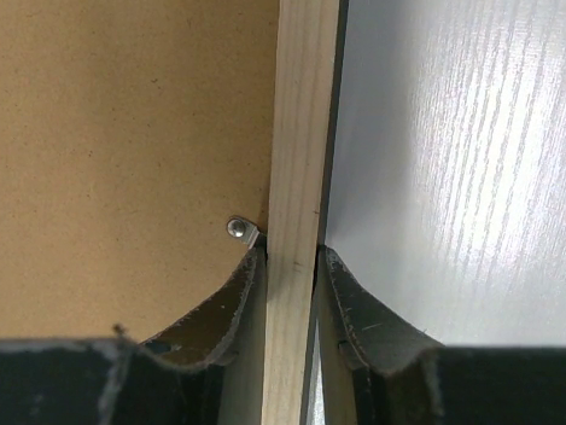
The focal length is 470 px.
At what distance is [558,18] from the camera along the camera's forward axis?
4.56 inches

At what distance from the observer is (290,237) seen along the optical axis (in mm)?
149

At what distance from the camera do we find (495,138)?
130 millimetres

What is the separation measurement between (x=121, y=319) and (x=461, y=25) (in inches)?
6.24

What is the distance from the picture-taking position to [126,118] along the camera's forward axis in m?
0.158

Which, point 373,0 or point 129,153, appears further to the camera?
point 129,153

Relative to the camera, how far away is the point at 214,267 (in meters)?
0.172

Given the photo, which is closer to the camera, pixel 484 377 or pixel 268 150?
pixel 484 377

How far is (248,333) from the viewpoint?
3.25 inches

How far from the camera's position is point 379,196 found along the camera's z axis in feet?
0.474

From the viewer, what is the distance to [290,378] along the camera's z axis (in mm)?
168

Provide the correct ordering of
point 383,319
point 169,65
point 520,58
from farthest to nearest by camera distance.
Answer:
1. point 169,65
2. point 520,58
3. point 383,319

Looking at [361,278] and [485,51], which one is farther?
[361,278]

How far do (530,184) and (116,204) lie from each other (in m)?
0.137

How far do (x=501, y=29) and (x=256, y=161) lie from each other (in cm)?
8.1

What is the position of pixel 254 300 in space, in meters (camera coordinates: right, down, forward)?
(-0.006, 0.018, 0.100)

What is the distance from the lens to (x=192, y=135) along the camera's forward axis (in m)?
0.156

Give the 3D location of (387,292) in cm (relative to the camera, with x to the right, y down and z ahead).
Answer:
(3.5, 2.7, 15.6)

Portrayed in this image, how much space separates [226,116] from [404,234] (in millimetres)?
68

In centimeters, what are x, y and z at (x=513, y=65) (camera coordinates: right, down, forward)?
(6.1, -3.9, 12.2)

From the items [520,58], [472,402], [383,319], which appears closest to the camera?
[472,402]

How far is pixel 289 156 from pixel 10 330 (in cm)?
14.9

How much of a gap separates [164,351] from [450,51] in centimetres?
10.4
